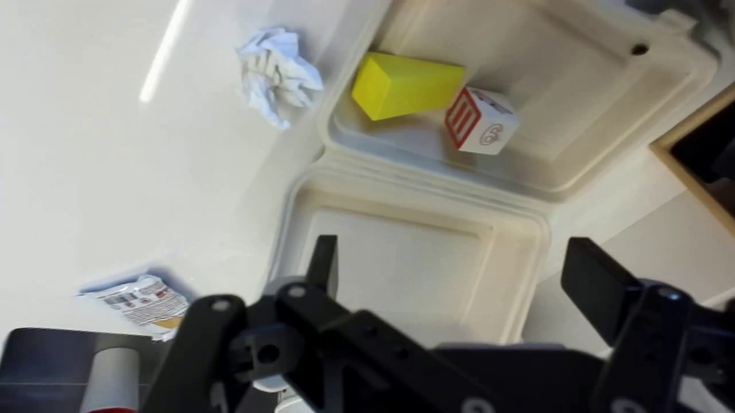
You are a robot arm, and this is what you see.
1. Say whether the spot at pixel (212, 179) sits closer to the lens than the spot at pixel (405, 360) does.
No.
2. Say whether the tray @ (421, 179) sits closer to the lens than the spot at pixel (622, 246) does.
Yes.
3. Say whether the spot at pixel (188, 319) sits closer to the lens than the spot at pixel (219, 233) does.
Yes.
